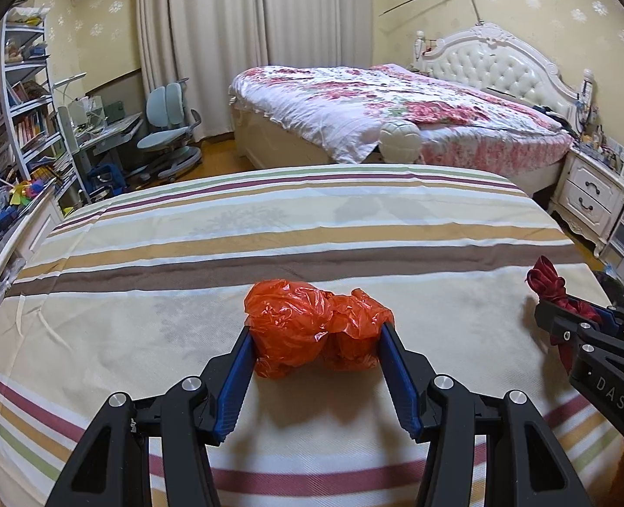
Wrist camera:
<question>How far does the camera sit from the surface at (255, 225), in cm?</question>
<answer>23.8 centimetres.</answer>
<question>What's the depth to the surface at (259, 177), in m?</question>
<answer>0.314 metres.</answer>
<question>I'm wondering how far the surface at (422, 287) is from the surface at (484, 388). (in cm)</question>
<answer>8.1 centimetres.</answer>
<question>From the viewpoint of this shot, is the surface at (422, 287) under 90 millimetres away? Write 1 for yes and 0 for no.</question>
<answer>0</answer>
